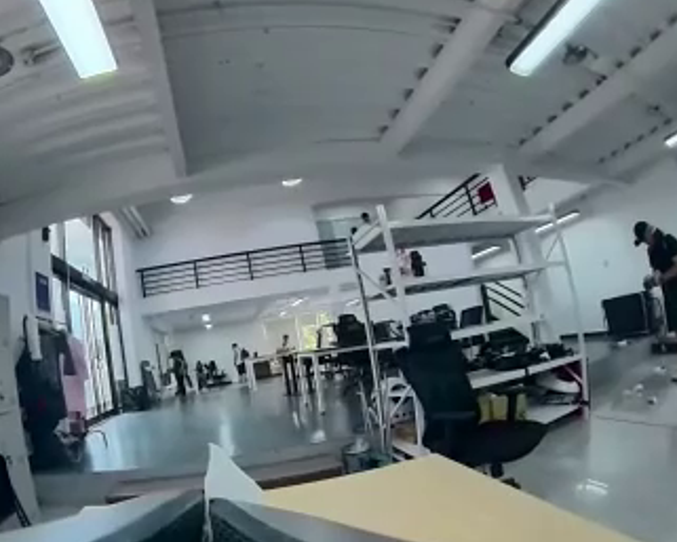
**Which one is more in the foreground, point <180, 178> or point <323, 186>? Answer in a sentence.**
Point <180, 178> and point <323, 186> differ in depth, and the closer of them is point <180, 178>.

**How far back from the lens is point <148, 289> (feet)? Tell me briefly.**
The depth at point <148, 289> is 13 feet.

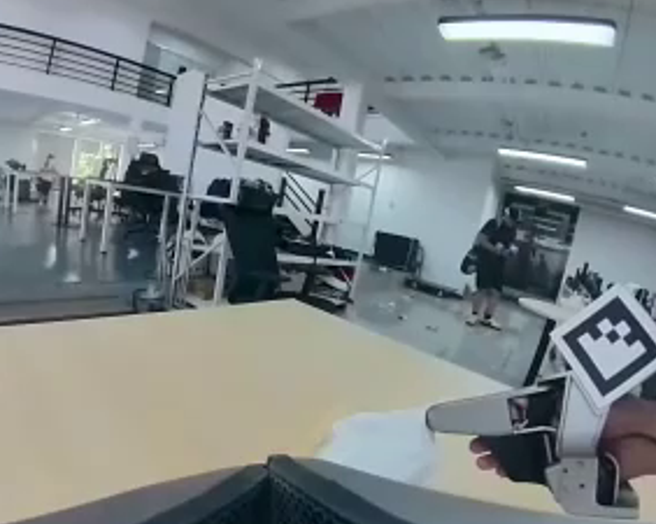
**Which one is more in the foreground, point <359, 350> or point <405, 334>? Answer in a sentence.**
Point <359, 350> and point <405, 334> differ in depth, and the closer of them is point <359, 350>.

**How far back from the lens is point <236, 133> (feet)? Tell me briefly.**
The depth at point <236, 133> is 8 feet.

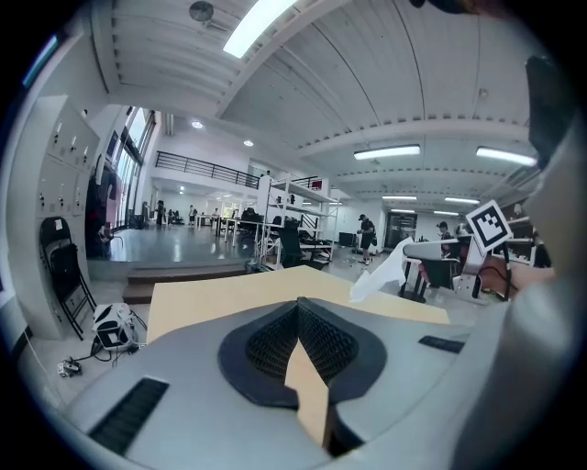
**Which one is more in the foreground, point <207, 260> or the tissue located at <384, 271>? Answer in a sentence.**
Point <207, 260> and the tissue located at <384, 271> differ in depth, and the closer of them is the tissue located at <384, 271>.

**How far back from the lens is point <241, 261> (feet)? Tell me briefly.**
The depth at point <241, 261> is 8 feet.

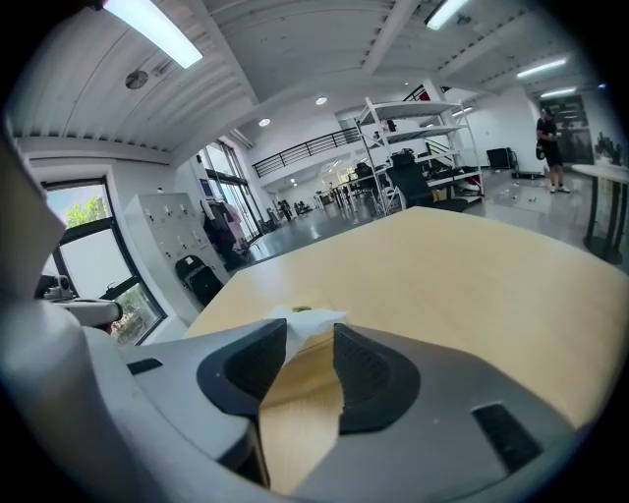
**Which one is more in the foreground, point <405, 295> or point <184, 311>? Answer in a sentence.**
Point <405, 295> and point <184, 311> differ in depth, and the closer of them is point <405, 295>.

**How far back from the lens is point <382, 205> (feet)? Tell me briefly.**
The depth at point <382, 205> is 7 feet.

